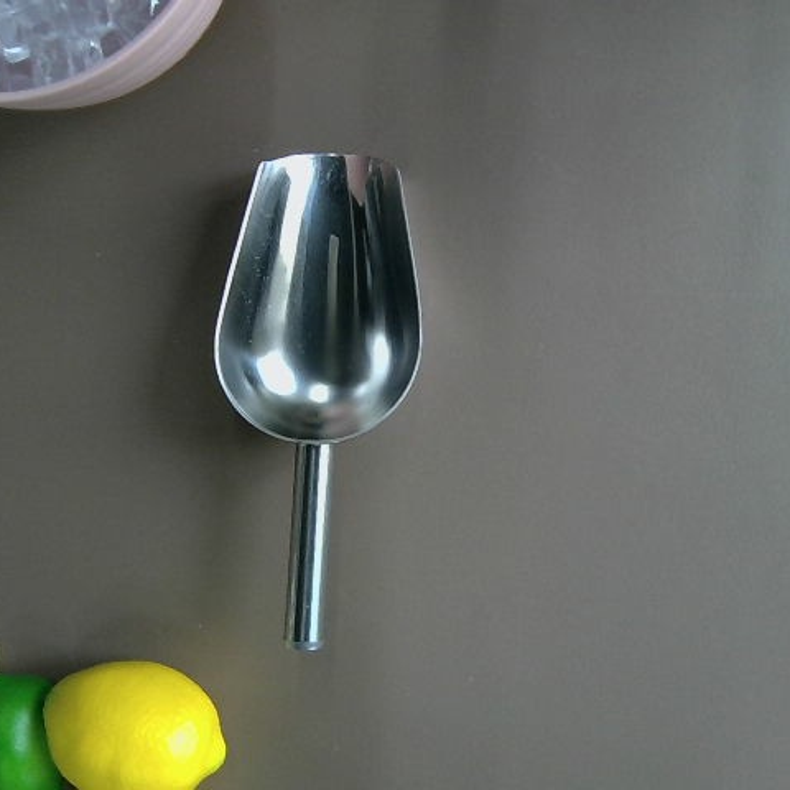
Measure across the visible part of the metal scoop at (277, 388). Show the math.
Physical size ≈ 8.0 cm
Opposite edges: (219, 374), (385, 416)
Size in pixels = √((385 - 219)² + (416 - 374)²) = 171 px
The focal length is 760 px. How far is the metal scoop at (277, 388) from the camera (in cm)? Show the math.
Distance = focal length × physical size / size in pixels = 760 × 8.0 / 171 = 35.6 cm
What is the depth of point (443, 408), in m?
0.394
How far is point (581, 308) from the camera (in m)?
0.386
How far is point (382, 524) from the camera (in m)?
0.400
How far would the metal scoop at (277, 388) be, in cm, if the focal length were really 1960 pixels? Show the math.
Distance = focal length × physical size / size in pixels = 1960 × 8.0 / 171 = 91.7 cm
